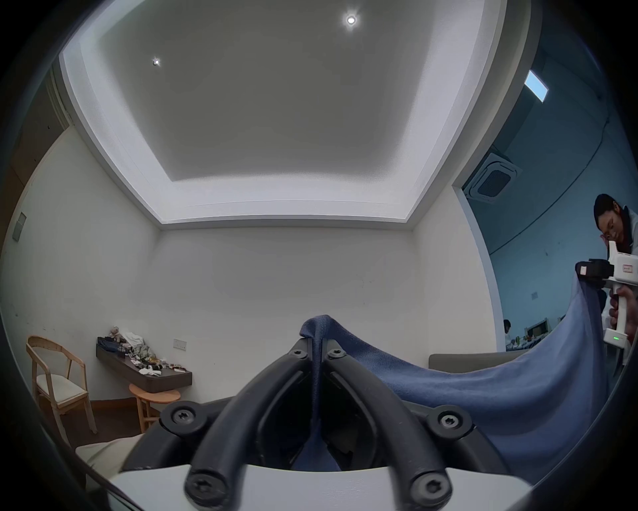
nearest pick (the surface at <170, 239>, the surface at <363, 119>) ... surface at <363, 119>
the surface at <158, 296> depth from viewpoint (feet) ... 5.3
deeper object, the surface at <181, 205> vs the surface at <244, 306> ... surface at <181, 205>
